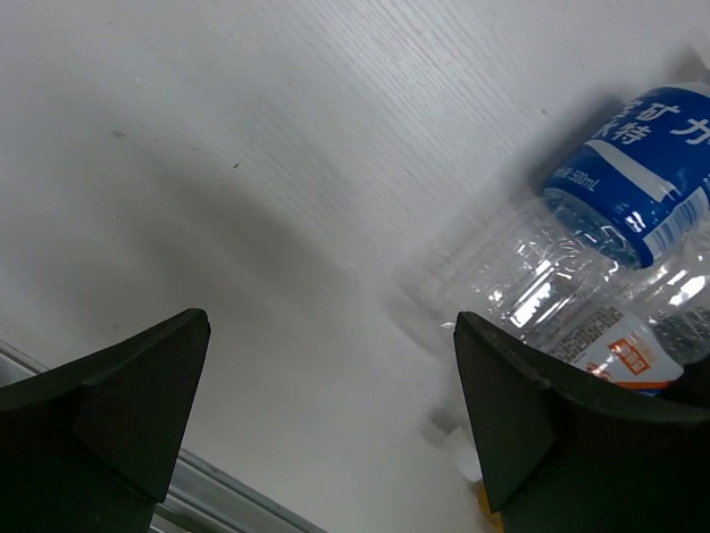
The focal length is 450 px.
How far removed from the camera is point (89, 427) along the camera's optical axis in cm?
8.1

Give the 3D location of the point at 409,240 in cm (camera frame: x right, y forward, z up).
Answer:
(3.1, 25.3, 1.5)

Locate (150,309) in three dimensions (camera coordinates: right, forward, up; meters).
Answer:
(-0.114, 0.244, -0.024)

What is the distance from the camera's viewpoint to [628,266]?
0.221 m

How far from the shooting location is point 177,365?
124 millimetres

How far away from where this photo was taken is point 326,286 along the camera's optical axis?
0.255 m

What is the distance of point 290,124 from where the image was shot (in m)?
0.221

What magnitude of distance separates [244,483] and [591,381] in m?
0.273

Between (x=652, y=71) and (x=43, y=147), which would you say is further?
(x=652, y=71)

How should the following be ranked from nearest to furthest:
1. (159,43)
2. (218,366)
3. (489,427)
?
1. (489,427)
2. (159,43)
3. (218,366)

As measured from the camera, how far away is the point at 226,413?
27.5cm

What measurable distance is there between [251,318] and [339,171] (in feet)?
0.319

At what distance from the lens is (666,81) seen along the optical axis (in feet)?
0.795

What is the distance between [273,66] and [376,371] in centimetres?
18.3

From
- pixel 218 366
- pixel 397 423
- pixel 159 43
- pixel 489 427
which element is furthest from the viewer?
pixel 397 423

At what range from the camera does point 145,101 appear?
0.680 feet

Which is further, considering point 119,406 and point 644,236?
point 644,236

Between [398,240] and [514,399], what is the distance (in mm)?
160

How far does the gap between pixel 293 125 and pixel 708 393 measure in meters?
0.265

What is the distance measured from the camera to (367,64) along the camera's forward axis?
21.7cm

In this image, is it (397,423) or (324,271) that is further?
(397,423)

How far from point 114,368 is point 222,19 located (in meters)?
0.173

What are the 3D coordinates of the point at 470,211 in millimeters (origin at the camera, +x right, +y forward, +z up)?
(65, 252, 31)
